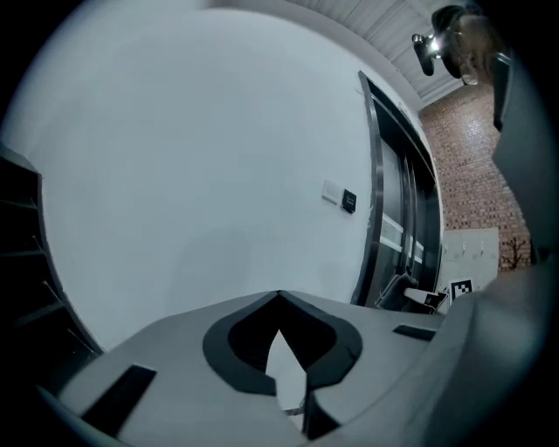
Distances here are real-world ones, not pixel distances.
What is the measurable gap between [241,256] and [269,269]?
10.0 centimetres

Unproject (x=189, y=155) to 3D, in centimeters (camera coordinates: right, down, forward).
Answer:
(-29.5, -21.5, 36.5)

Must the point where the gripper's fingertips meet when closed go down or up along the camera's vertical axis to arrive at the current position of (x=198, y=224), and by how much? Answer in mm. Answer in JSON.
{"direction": "up", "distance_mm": 40}

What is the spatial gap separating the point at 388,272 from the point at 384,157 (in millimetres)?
1066

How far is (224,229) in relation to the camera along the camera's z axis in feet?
1.263

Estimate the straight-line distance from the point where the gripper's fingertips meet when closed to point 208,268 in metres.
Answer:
0.345

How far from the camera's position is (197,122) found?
37.4cm

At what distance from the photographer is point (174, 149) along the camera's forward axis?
34.7 cm

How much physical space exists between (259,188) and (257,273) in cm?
28.0

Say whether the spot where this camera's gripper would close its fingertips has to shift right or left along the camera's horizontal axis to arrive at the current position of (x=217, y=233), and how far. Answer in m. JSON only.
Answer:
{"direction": "left", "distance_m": 0.195}

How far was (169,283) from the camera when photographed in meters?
0.313

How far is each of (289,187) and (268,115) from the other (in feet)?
1.076

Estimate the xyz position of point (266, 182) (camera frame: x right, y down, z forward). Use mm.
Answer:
(-41, -132, 440)

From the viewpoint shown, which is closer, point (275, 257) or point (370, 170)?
point (275, 257)

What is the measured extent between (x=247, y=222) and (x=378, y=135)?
993mm

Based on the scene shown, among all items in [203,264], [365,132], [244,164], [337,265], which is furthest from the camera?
[365,132]

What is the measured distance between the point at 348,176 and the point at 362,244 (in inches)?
12.63

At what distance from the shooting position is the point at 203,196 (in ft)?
1.224

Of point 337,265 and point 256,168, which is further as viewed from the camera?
point 337,265

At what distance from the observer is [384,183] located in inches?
37.22

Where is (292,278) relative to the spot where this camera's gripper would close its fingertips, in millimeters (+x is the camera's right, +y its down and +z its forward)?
(38, 147, 323)

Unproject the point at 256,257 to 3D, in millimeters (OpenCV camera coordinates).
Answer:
(-71, 120, 405)

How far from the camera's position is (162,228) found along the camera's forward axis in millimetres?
325

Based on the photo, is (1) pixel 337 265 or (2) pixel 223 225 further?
(1) pixel 337 265

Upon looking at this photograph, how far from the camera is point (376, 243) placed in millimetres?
534

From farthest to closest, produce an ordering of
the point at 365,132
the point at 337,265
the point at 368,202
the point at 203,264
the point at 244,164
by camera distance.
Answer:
the point at 365,132 > the point at 368,202 > the point at 337,265 > the point at 244,164 > the point at 203,264

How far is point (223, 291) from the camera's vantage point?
36.3cm
